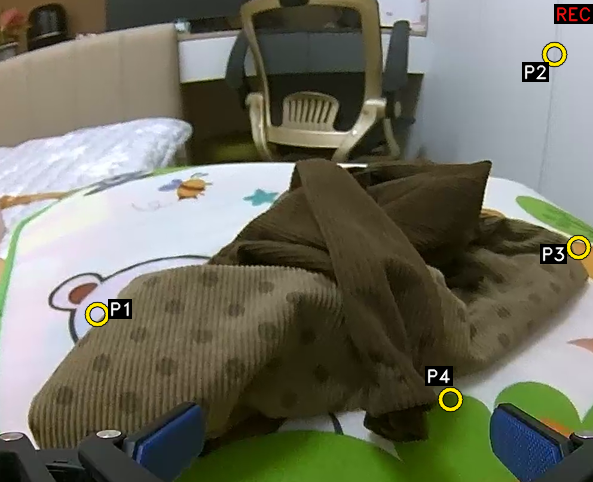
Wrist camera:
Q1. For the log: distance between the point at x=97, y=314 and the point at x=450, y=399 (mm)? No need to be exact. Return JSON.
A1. {"value_mm": 283}

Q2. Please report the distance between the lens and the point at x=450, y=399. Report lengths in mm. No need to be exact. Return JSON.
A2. {"value_mm": 254}

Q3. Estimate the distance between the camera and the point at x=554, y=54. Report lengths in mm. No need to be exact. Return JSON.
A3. {"value_mm": 914}

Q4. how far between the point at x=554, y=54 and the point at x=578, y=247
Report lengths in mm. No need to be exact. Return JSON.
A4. {"value_mm": 749}

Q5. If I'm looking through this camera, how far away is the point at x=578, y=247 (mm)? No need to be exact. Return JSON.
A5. {"value_mm": 437}

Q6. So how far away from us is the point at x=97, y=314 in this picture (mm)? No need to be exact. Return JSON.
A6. {"value_mm": 346}

